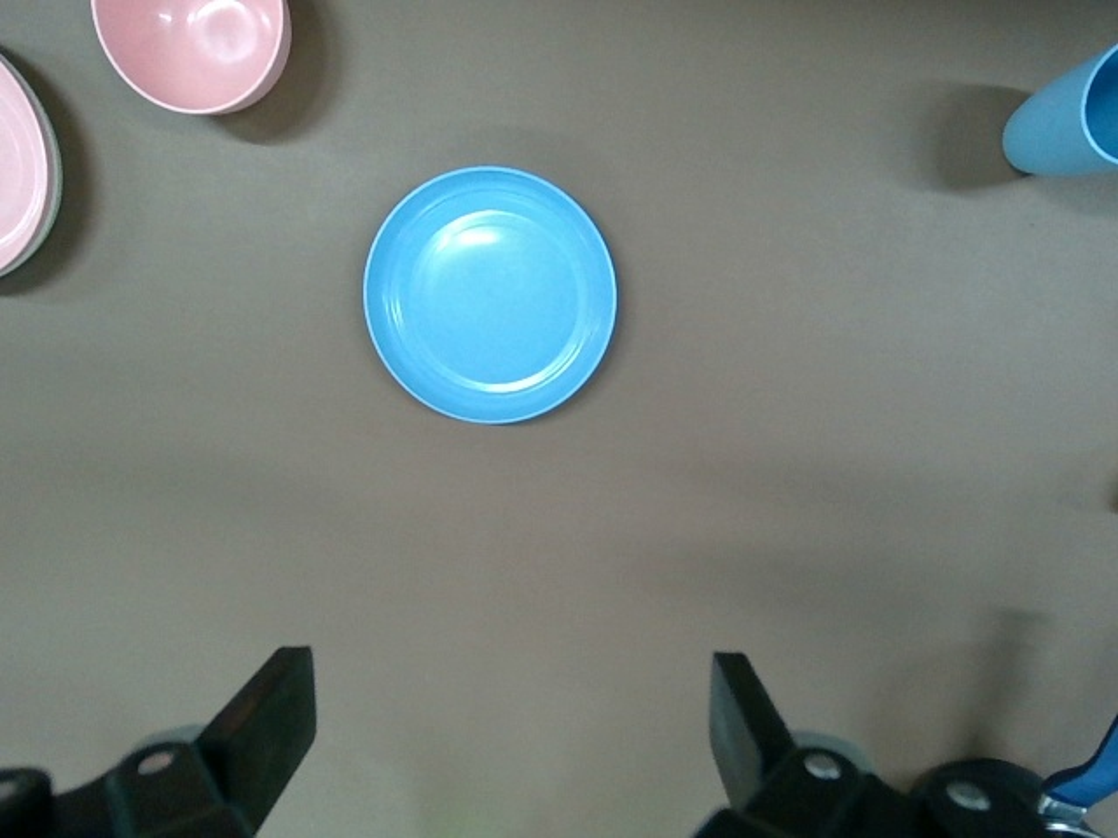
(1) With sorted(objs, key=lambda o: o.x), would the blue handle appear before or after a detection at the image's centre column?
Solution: after
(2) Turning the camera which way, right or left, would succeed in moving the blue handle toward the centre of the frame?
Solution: right
